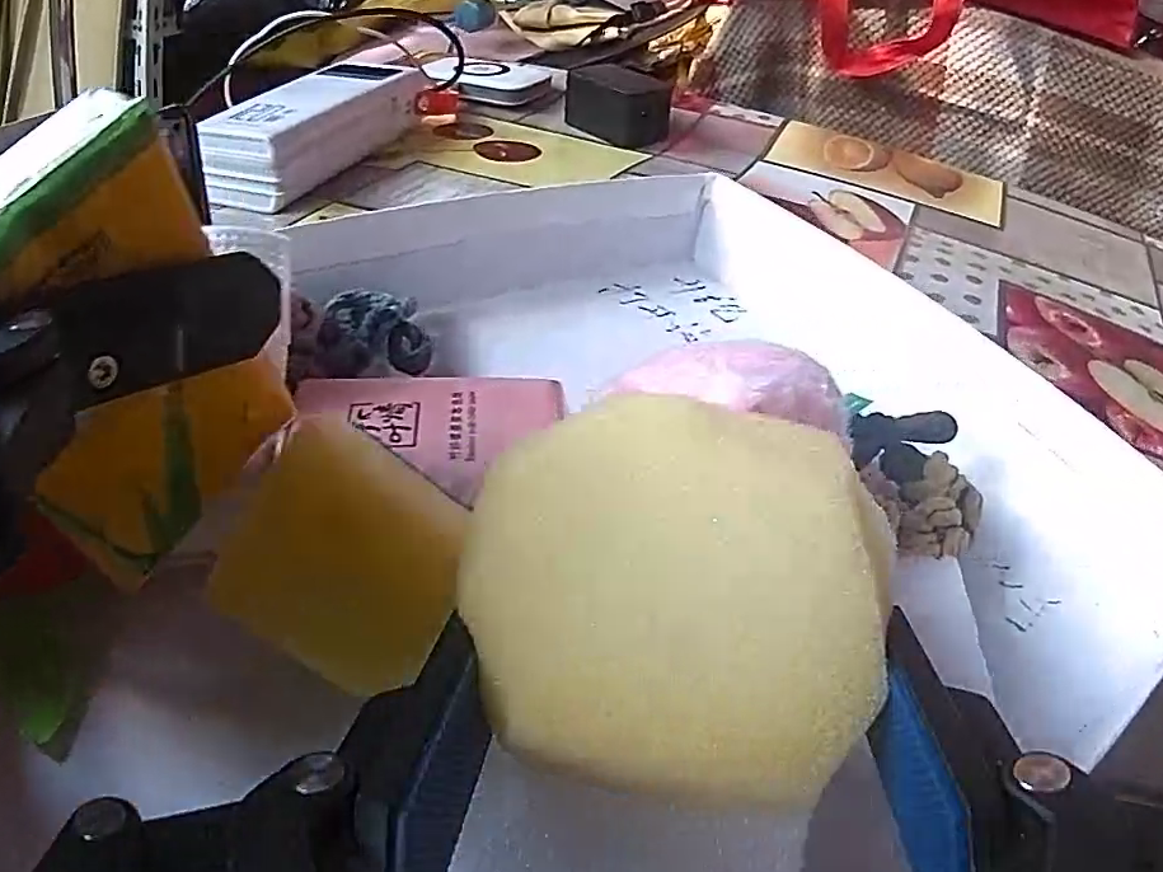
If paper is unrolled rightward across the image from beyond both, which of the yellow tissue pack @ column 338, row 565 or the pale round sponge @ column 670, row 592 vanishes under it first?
the yellow tissue pack
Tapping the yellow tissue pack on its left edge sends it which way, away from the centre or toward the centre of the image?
toward the centre
